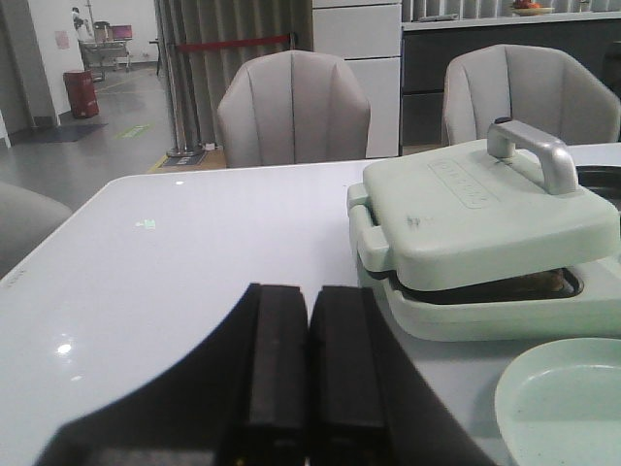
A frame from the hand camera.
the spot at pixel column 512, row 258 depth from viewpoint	35 centimeters
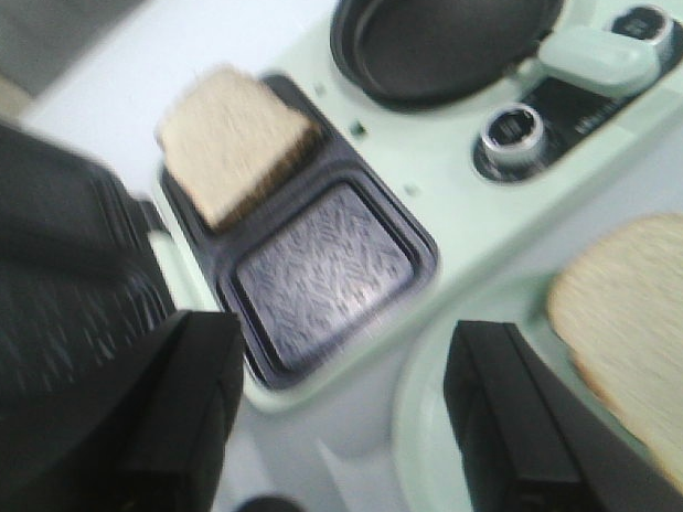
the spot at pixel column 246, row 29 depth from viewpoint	58 centimeters
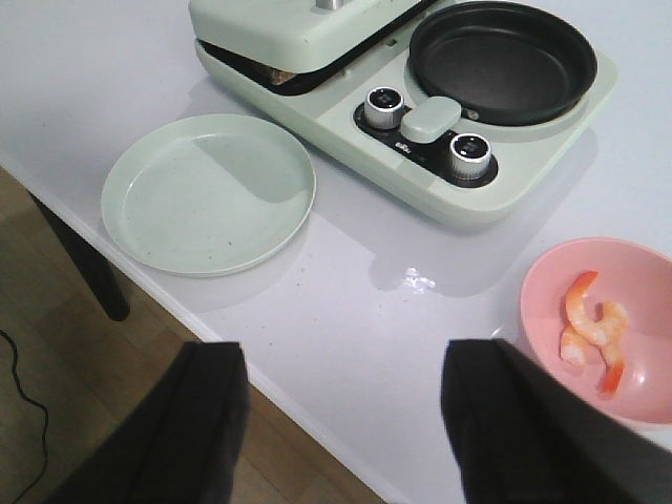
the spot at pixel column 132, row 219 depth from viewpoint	45 centimeters
